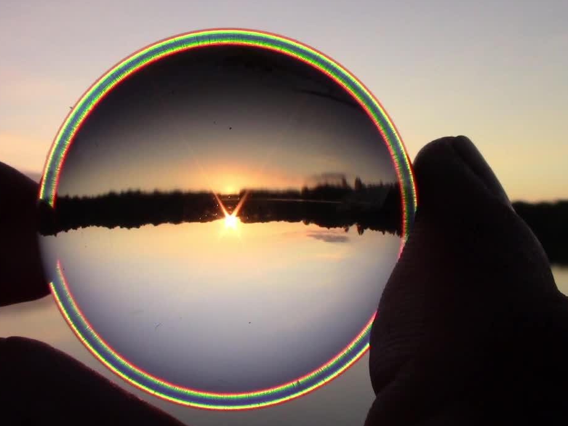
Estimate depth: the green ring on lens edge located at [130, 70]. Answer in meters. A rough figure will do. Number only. 0.06
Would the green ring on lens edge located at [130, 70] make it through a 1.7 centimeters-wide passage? no
